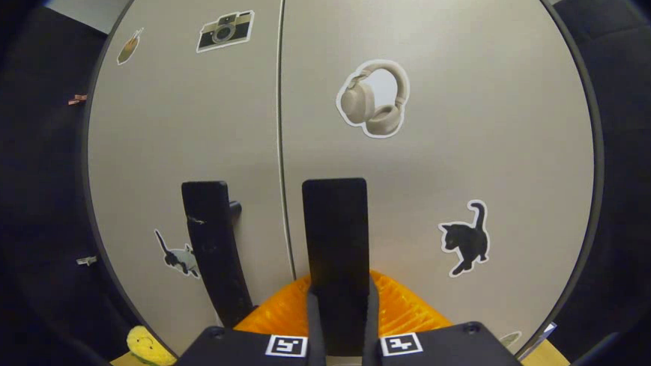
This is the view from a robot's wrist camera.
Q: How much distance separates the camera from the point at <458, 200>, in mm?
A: It's about 127 millimeters away.
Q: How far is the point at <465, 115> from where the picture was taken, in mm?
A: I'd estimate 121 millimeters.
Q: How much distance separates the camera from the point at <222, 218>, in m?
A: I'd say 0.110 meters.
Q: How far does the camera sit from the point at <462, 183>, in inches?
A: Around 5.0 inches.
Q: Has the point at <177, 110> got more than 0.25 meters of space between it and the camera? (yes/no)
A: no
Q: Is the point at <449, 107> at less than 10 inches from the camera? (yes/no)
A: yes
